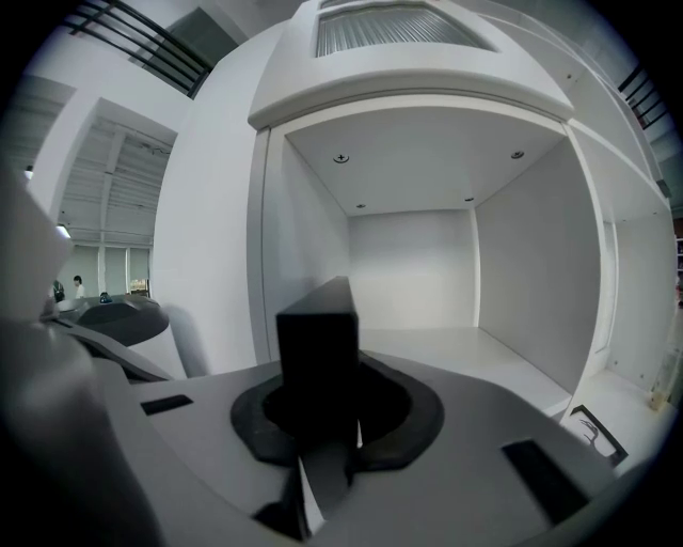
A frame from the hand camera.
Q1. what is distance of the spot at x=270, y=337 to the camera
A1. I'd say 10.6 centimetres.

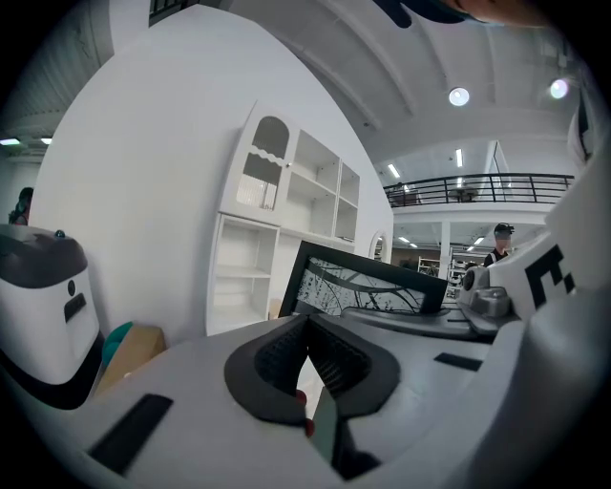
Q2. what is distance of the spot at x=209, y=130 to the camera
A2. I'd say 61.8 centimetres.

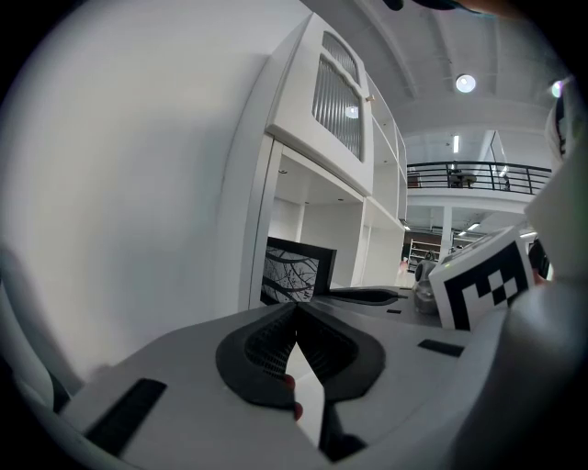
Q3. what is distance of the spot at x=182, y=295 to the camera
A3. I'd say 24.7 centimetres.

